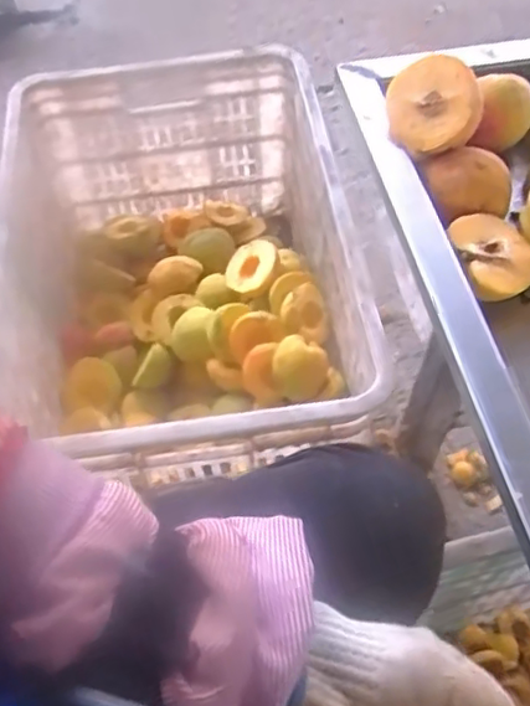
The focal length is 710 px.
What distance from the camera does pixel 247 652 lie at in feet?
0.935

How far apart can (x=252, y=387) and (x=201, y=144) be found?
0.402 metres

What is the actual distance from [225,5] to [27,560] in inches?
55.99

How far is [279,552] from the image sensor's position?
0.318m

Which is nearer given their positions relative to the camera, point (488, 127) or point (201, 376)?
point (488, 127)

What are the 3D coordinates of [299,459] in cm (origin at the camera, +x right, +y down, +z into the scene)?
(1.9, 6.0, 40.0)

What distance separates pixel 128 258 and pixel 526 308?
0.606 metres

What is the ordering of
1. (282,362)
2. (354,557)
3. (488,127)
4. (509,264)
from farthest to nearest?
(282,362) > (488,127) > (509,264) > (354,557)

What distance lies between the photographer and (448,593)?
22.91 inches

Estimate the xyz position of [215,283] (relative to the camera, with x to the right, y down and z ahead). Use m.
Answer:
(-0.058, -0.081, 0.830)

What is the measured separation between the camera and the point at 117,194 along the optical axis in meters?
0.997

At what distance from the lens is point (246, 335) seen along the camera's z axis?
743mm

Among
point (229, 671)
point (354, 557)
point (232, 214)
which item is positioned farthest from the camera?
point (232, 214)

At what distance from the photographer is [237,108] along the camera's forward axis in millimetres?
935

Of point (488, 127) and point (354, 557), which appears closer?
point (354, 557)

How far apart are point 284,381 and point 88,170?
0.452 metres

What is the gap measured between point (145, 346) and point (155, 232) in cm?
21.4

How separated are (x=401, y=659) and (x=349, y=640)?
2.2cm

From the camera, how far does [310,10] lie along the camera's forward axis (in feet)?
4.942

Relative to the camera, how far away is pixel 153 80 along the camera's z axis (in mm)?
881

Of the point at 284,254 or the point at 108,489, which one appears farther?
the point at 284,254

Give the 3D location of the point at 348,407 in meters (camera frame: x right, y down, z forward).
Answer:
(0.068, 0.044, 0.583)

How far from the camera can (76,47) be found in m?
1.411
